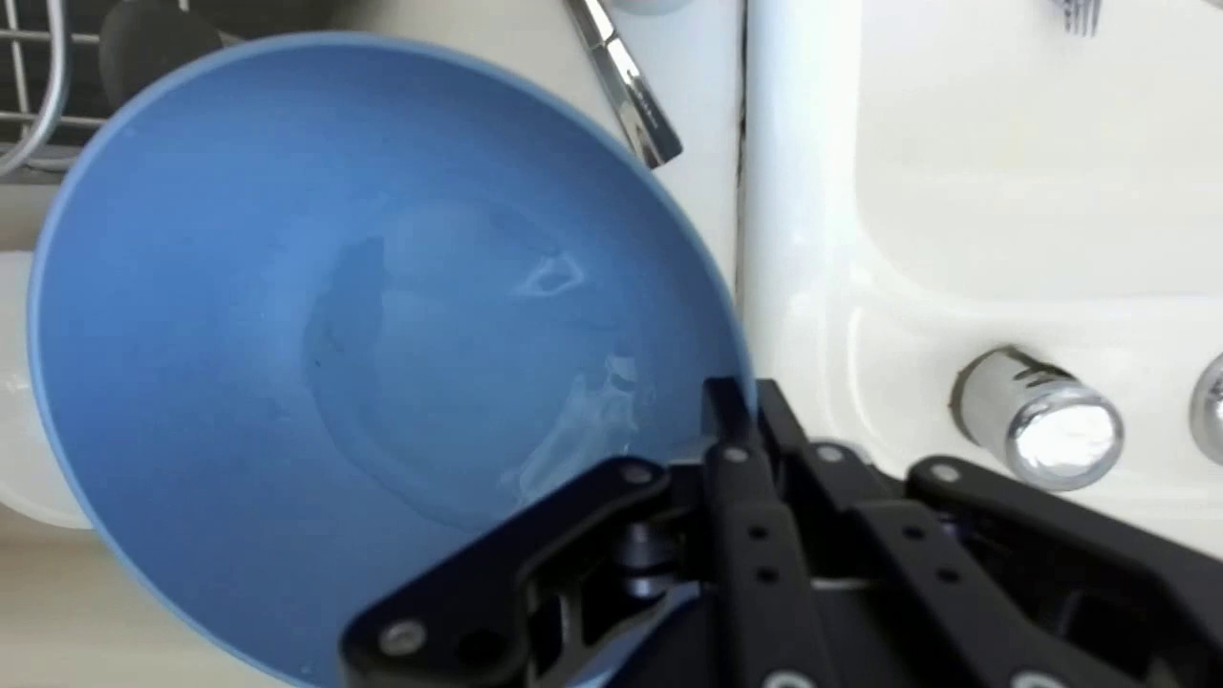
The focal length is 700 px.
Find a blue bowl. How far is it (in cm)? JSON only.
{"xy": [379, 304], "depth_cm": 20.2}
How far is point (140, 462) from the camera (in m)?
0.17
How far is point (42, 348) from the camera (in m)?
0.15
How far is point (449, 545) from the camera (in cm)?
21.0
